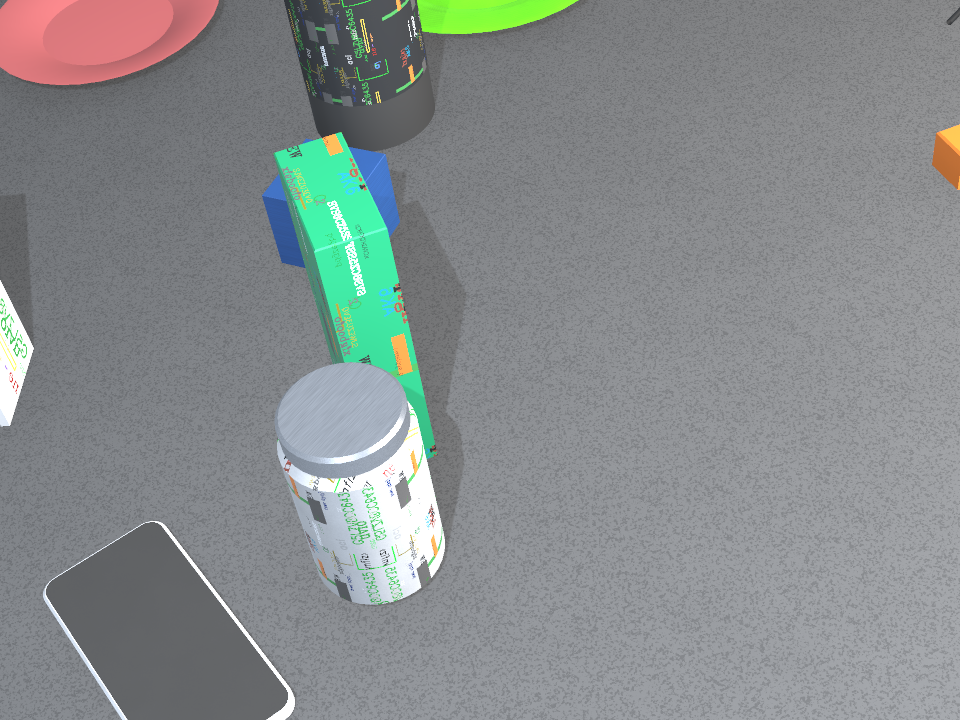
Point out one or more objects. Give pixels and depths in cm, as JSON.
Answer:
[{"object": "phone", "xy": [163, 635], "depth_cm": 77.3}, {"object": "jar", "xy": [360, 482], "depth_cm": 70.4}]

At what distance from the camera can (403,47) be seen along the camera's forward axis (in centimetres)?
99.7

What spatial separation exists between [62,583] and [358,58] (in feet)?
1.30

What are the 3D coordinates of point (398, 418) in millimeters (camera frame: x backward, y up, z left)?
(-704, -28, 39)

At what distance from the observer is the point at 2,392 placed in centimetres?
89.3

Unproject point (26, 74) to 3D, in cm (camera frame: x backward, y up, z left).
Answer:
(-113.5, 21.9, 34.8)

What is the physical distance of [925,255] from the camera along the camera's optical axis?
907 mm

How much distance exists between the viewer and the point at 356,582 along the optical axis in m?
0.76

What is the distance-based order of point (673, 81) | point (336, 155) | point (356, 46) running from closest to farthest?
point (336, 155) < point (356, 46) < point (673, 81)

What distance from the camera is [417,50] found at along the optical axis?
3.325ft

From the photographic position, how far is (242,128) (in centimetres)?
107.9

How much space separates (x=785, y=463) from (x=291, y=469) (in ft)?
0.91

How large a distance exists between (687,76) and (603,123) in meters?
0.08

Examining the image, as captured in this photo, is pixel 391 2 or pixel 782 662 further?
pixel 391 2

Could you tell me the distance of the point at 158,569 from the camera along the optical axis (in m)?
0.80

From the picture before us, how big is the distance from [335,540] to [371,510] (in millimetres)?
31

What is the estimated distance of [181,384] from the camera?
908mm

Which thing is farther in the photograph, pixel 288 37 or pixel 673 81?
pixel 288 37
